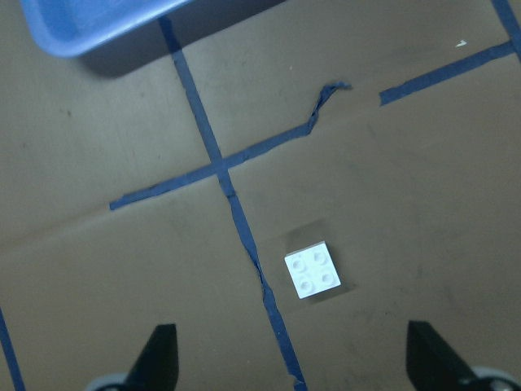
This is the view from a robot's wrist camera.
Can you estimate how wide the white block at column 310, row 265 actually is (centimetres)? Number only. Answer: 3.1
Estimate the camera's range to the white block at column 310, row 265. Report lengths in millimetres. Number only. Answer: 272
